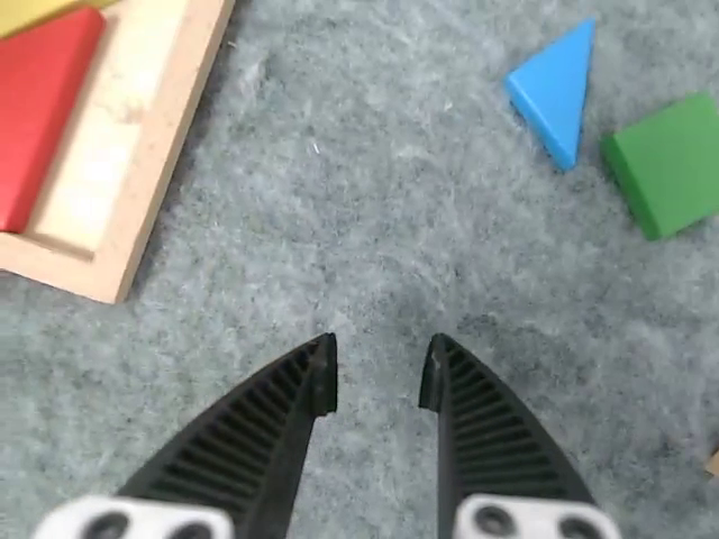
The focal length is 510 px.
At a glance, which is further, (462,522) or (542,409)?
(542,409)

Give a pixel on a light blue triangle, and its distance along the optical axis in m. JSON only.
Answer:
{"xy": [555, 91], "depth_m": 0.154}

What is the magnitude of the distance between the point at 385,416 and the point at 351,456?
0.054ft

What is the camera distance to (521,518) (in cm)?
7.2

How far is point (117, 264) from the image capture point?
146 mm

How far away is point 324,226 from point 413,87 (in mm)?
52

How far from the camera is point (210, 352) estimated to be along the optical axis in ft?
0.512

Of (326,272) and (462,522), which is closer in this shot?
(462,522)

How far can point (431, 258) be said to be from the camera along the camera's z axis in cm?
16.0

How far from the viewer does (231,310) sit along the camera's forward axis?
0.156m

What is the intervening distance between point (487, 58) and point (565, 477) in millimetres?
127

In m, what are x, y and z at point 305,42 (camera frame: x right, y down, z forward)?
(-0.020, -0.071, 0.157)

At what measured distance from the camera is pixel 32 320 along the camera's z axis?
153mm

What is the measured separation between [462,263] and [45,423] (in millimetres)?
136

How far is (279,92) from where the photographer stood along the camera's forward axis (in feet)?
0.515

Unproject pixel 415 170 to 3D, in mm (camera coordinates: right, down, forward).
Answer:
(14, -32, 160)

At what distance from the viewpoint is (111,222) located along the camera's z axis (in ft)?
0.482
